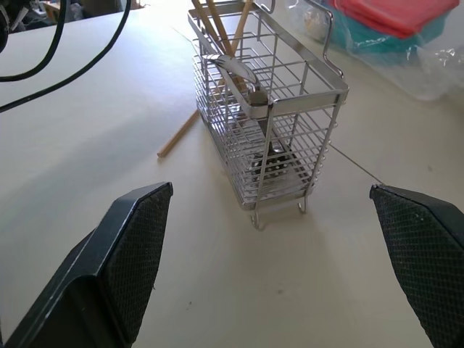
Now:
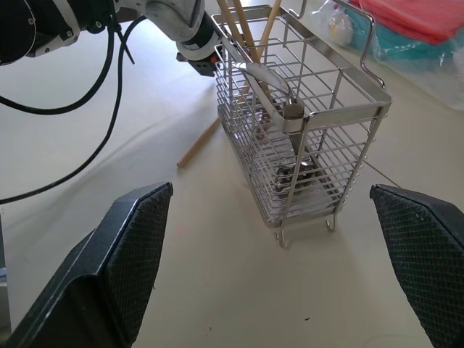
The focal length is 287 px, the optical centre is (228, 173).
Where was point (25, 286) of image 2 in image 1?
[10, 273]
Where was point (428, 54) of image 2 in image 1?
[396, 48]
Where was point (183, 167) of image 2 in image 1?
[164, 157]
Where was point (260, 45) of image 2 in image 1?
[235, 38]
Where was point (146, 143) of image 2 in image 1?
[127, 134]
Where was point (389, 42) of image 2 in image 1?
[361, 36]
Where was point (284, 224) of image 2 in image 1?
[258, 207]
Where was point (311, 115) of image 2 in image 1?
[275, 102]
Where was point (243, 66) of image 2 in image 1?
[214, 57]
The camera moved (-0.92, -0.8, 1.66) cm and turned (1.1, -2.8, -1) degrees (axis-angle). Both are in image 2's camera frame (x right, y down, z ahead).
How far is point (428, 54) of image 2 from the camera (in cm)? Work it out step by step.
Same point in image 1: (396, 48)
Lens distortion: small
Without the rotation = (396, 48) rotated by (-1.1, 2.8, 1) degrees = (416, 54)
Disparity in x = 416 - 428 = -12 px
Pixels from centre = 416 - 228 = 188 px
Depth = (focal length * move right - pixels from centre * move ahead) / disparity = (287 * (-0.92) - 188 * 1.66) / (-12) = (-264.04 - 312.08) / (-12) = -576.12 / (-12) = 48.0 cm
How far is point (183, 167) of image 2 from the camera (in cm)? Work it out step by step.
Same point in image 1: (164, 157)
Lens distortion: small
Without the rotation = (164, 157) rotated by (-1.1, 2.8, 1) degrees = (179, 162)
Disparity in y = 162 - 167 = -5 px, too small to triangulate
Depth by eye ~ 35.5 cm
